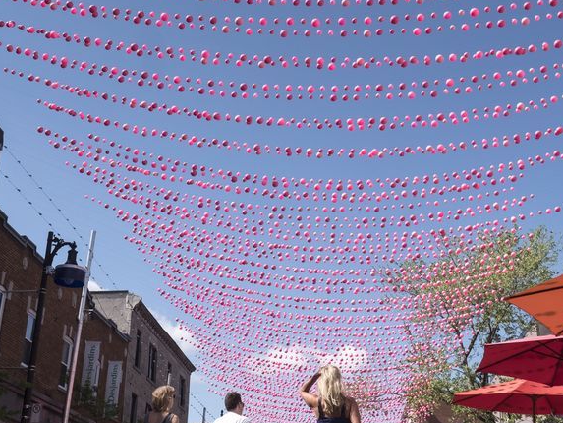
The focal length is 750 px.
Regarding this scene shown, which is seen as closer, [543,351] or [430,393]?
[543,351]

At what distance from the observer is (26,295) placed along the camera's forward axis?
22.4 metres

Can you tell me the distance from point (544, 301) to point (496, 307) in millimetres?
22616

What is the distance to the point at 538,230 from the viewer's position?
102 ft

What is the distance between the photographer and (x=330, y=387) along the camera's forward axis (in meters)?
7.07

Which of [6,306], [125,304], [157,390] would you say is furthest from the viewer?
[125,304]

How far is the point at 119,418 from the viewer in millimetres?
27409

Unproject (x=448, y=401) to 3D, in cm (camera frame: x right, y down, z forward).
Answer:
(607, 692, 2723)

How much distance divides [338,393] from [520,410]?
454cm

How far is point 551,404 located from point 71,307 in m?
19.1

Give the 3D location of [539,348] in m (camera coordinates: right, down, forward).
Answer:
(3.09, 1.64, 8.97)

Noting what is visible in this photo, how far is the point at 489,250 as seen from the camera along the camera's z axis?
89.8 feet

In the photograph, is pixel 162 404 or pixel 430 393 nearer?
pixel 162 404

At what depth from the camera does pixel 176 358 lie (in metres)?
44.3

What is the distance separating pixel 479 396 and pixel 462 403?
1.17 m

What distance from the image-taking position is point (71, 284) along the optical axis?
1570 cm

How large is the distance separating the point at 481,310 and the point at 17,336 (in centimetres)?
1629

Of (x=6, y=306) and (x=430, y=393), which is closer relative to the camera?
(x=6, y=306)

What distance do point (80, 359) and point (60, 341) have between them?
2.63 metres

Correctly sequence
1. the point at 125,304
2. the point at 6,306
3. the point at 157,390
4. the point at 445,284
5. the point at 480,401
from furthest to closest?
1. the point at 125,304
2. the point at 445,284
3. the point at 6,306
4. the point at 480,401
5. the point at 157,390

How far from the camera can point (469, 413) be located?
1105 inches

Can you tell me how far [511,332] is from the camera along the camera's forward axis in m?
29.2

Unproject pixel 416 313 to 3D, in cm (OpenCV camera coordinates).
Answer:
(504, 382, 2805)
